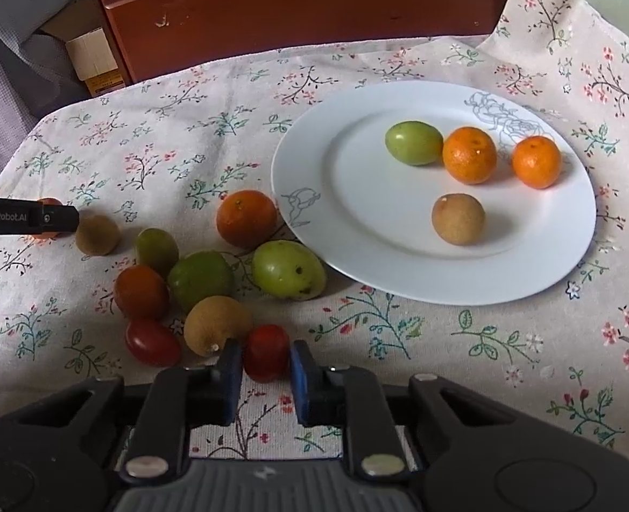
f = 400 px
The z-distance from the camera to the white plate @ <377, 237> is 210 mm.
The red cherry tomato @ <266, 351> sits 152 mm from the camera.
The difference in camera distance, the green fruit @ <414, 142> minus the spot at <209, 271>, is 45 mm.
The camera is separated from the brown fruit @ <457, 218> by 188 mm.
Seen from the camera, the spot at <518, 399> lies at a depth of 149 mm.
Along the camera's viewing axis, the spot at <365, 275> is 185 mm out.
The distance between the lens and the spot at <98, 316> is 202 mm.
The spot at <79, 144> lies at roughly 339 mm from the camera.
